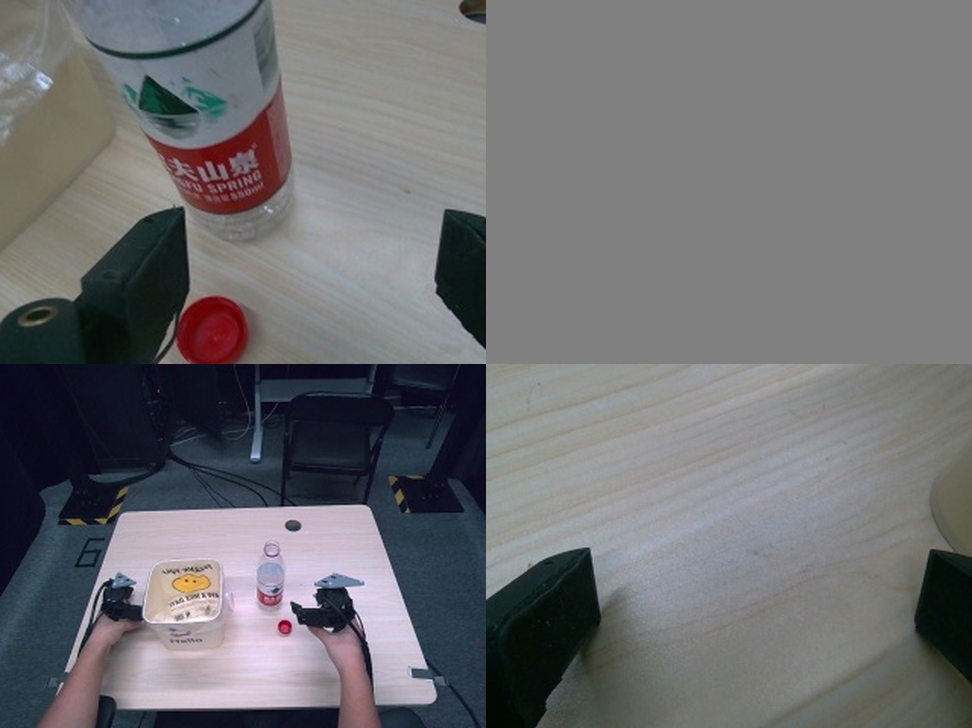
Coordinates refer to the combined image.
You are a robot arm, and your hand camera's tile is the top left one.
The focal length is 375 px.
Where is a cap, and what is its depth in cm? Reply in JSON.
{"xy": [212, 332], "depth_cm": 18.0}
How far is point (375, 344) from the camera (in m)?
0.173
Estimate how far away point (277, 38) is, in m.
0.318
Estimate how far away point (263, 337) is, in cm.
17.8
